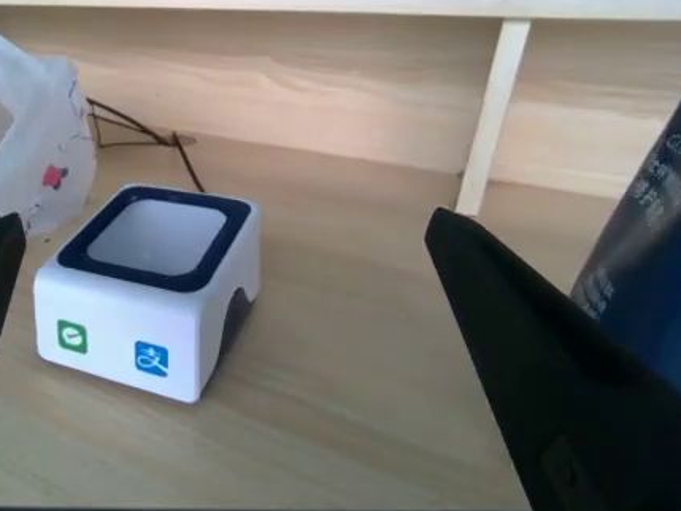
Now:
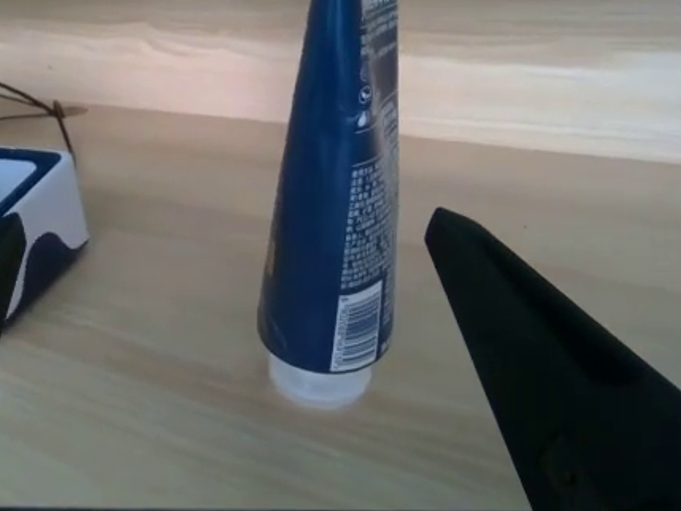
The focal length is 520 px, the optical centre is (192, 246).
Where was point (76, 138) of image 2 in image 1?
[200, 172]
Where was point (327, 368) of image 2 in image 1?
hidden
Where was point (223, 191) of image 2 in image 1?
[372, 240]
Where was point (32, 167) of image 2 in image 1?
[222, 217]
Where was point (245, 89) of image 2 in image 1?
[370, 130]
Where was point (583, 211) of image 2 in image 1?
out of view
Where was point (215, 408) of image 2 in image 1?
[458, 501]
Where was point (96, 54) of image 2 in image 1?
[211, 85]
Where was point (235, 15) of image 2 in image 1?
[370, 55]
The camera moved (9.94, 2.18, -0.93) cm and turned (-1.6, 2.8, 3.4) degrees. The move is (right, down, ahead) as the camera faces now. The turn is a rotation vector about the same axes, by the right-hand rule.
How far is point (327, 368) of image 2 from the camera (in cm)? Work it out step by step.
Match in image 1: hidden, so can't triangulate
Depth by eye ≈ 20.9 cm
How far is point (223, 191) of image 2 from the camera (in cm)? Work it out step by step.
Match in image 1: (372, 240)
Lens distortion: small
Without the rotation = (372, 240) rotated by (1.6, -2.8, -3.4) degrees = (343, 216)
Disparity in x = 343 - 223 = 120 px
Pixels from centre = 343 - 192 = 151 px
Depth = (focal length · move right - pixels from centre · move ahead) / disparity = (520 · 9.94 - 151 · (-0.93)) / 120 = (5168.8 - (-140.43)) / 120 = 5309.23 / 120 = 44.2 cm
